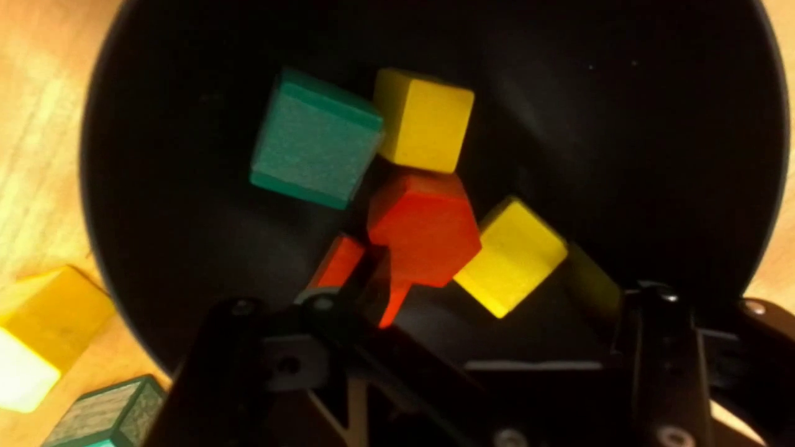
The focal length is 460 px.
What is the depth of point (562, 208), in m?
0.17
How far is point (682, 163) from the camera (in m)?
0.14
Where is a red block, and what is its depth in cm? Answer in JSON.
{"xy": [429, 233], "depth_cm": 15.0}
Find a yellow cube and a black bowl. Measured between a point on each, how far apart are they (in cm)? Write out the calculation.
Yellow cube: at (434, 124), depth ≈ 14.3 cm
Black bowl: at (633, 143), depth ≈ 14.7 cm
Offset across the image ≈ 6.5 cm
Depth offset = 14.7 - 14.3 = 0.4 cm
Straight-line distance = sqrt(offset across the image^2 + depth offset^2) = sqrt(6.5^2 + 0.4^2) = 6.5 cm
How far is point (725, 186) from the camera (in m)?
0.13
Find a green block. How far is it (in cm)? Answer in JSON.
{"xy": [314, 148], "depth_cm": 13.4}
